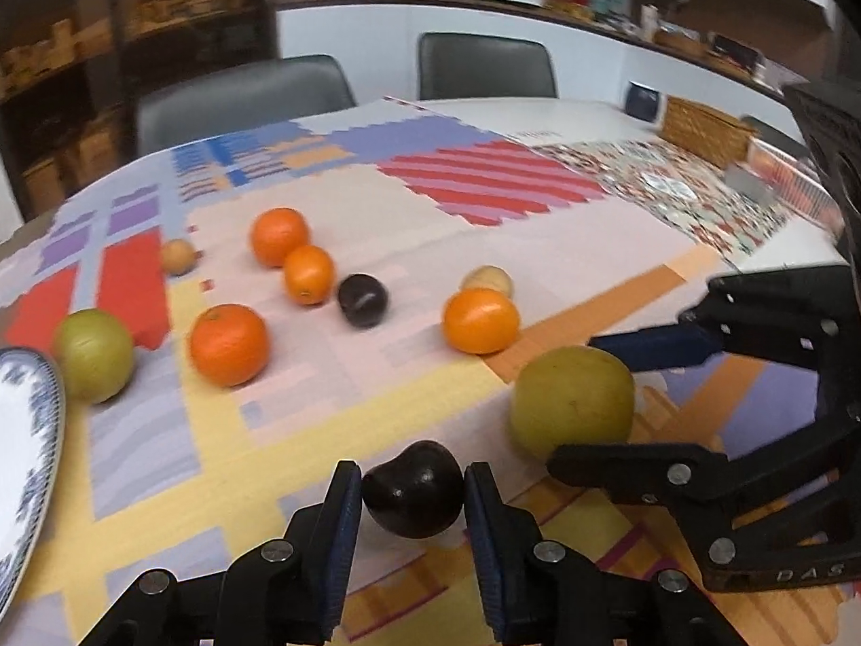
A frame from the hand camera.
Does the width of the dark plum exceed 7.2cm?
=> no
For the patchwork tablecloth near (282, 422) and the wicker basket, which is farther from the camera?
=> wicker basket
